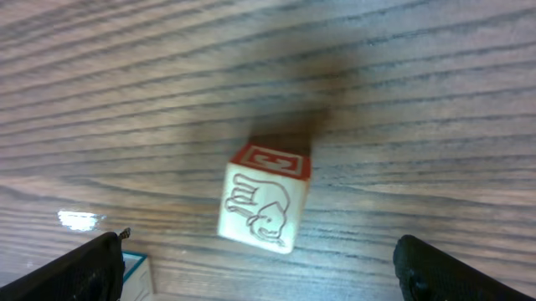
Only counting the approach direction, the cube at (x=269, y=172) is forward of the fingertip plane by 11 millimeters.
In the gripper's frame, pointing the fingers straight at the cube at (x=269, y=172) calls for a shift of 1 millimeter right and 24 millimeters up.
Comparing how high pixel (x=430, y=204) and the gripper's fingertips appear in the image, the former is higher.
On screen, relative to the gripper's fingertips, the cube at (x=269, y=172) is higher.
